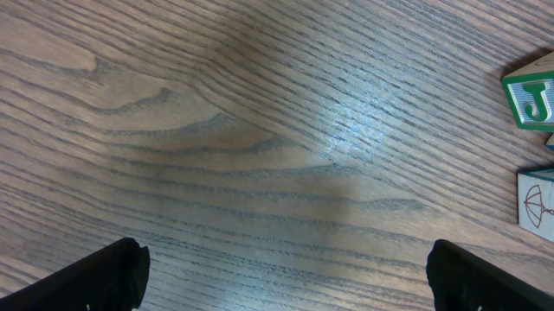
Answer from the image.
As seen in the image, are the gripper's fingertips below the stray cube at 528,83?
Yes.
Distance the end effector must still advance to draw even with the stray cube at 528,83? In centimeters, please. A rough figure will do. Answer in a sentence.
Measured along the approach axis, the fingertips are short of the stray cube at 528,83 by 6 centimeters.
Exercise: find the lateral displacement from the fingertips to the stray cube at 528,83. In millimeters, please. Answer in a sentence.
The lateral shift required before the jaws line up with the stray cube at 528,83 is 114 millimeters right.
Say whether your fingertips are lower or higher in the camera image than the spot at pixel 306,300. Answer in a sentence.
The fingertips are higher in the camera image.
